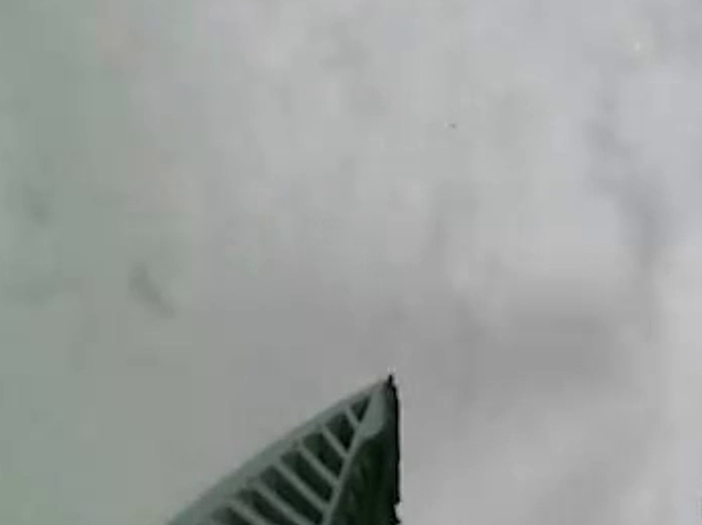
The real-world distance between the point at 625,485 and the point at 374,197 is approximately 0.057 metres.
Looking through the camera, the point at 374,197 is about 0.139 metres away.
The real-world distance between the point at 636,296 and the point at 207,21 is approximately 0.077 metres.
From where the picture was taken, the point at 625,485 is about 0.135 metres away.
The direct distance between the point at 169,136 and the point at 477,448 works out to 0.068 metres.
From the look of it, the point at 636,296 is 0.132 metres from the camera.
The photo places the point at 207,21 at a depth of 0.143 metres.
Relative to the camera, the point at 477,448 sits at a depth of 0.140 metres.
